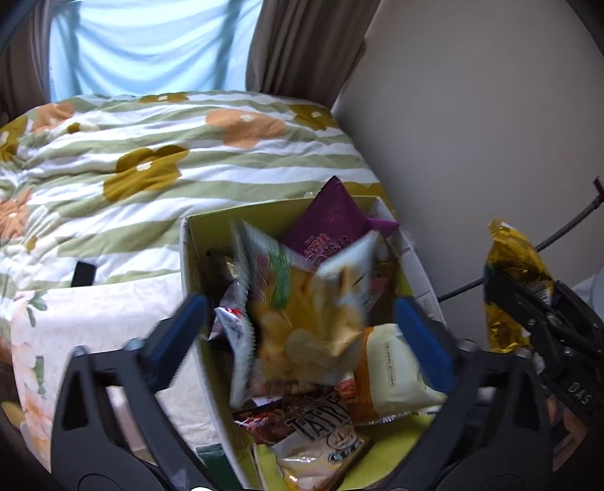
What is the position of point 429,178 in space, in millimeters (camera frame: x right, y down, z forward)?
(478, -196, 760)

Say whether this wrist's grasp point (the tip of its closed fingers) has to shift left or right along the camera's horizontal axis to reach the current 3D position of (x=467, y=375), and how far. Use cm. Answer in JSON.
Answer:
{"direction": "right", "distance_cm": 5.4}

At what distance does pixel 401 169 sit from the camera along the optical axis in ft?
2.904

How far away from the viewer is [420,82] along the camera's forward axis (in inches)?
27.49

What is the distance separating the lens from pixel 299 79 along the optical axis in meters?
1.112

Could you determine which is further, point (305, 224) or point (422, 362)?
point (305, 224)

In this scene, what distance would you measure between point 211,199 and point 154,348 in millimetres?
572

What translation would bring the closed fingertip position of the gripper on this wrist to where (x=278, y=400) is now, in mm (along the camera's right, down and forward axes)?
(-20, 112, 31)

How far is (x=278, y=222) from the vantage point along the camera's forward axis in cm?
27.4

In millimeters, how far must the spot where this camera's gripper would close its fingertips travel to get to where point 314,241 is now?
113

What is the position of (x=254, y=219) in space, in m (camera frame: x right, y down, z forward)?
(-0.053, -0.013, 0.255)

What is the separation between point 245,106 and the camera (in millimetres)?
875

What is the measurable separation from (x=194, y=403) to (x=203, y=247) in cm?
20.1

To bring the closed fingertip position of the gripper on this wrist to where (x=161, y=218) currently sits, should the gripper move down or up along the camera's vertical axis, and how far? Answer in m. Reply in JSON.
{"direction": "up", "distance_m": 0.065}

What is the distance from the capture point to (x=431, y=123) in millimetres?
703

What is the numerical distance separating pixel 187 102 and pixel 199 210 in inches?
22.78

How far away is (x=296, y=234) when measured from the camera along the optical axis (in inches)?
9.78

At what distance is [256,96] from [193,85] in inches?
17.27

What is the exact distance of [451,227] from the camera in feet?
2.275

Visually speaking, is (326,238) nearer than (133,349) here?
No

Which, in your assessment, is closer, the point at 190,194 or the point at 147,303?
the point at 147,303

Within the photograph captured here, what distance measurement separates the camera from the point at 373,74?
91.6cm

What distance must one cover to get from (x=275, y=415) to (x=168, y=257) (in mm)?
454

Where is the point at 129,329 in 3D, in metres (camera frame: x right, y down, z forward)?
(-0.232, 0.132, 0.227)

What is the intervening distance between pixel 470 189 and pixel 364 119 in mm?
650

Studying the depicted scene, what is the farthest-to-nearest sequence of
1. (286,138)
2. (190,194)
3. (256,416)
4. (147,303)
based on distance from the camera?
(286,138) > (190,194) > (147,303) > (256,416)

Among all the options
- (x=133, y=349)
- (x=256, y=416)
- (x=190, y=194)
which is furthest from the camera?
(x=190, y=194)
